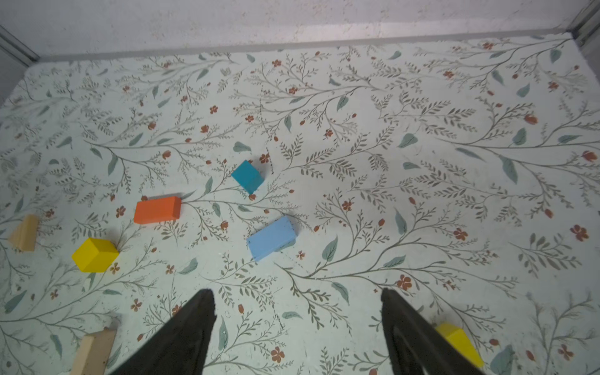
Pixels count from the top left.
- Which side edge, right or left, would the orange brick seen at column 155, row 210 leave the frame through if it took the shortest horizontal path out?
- left
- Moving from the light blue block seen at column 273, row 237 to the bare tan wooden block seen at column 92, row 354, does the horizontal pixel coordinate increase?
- no
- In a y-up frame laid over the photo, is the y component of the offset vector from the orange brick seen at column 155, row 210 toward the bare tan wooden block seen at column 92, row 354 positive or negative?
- negative
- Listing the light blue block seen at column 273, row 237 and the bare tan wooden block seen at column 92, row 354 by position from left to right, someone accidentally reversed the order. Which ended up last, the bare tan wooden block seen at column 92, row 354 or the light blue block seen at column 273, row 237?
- the bare tan wooden block
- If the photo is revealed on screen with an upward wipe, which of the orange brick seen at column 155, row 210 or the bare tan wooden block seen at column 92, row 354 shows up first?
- the bare tan wooden block
